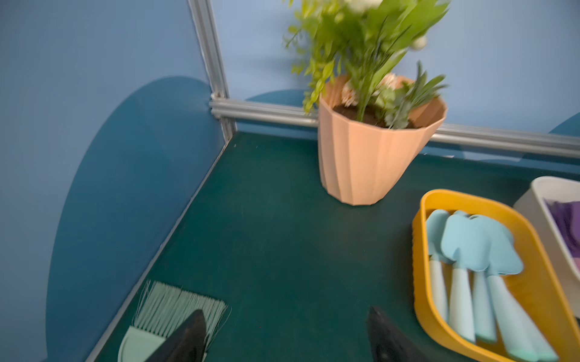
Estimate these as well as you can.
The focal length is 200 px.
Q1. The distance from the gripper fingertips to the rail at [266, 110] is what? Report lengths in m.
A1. Estimated at 0.446 meters.

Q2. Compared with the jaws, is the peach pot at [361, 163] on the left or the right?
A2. Looks like right.

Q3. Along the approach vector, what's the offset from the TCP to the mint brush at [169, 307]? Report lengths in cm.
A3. Still 12.9 centimeters.

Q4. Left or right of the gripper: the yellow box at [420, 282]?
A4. I'd say right.

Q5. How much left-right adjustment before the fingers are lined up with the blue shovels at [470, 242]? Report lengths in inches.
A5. Around 11.4 inches right.

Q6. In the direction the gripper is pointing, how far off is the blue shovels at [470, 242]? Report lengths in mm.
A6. The blue shovels at [470, 242]: 188 millimeters.

